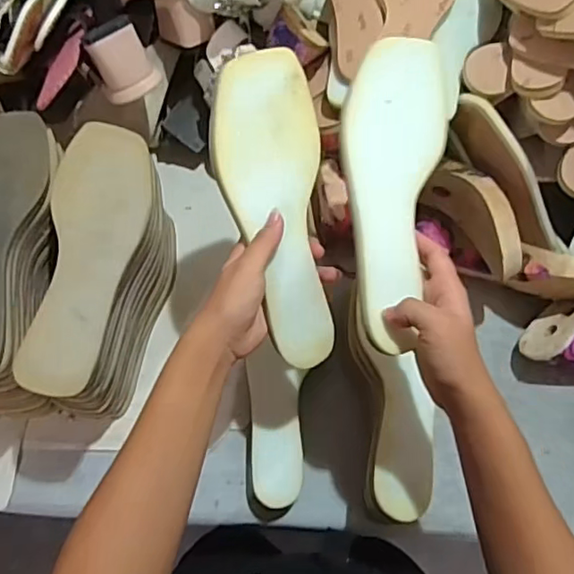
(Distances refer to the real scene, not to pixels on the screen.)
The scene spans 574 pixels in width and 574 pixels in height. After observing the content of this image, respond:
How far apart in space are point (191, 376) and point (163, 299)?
0.242 metres

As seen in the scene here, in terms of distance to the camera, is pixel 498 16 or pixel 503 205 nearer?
pixel 503 205

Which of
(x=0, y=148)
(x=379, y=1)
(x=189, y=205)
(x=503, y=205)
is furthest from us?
(x=189, y=205)

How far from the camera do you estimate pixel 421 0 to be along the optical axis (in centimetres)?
59.4

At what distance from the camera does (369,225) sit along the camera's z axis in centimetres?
42.0

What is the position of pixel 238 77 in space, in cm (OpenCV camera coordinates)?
(-3.7, -15.7, 42.9)

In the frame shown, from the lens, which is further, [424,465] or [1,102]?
[1,102]

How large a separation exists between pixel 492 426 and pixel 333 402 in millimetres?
239

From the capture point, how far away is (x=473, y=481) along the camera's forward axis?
0.400 meters

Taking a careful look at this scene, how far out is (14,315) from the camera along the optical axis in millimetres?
471

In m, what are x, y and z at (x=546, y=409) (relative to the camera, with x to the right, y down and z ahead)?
(0.280, 0.132, 0.618)

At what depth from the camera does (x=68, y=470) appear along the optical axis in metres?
0.582

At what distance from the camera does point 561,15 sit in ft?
1.681

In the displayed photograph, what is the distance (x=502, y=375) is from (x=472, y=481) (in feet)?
0.858

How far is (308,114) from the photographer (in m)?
0.452

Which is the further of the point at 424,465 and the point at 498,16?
the point at 498,16

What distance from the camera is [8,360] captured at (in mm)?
445

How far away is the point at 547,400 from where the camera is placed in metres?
0.622

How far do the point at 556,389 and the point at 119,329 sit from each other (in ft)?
1.517

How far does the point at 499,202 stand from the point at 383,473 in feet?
0.908

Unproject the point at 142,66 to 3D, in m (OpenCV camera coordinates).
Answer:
(-0.137, -0.209, 0.543)

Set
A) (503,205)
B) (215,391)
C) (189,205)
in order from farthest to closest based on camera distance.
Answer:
1. (189,205)
2. (503,205)
3. (215,391)

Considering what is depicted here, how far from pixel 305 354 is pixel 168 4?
1.244ft
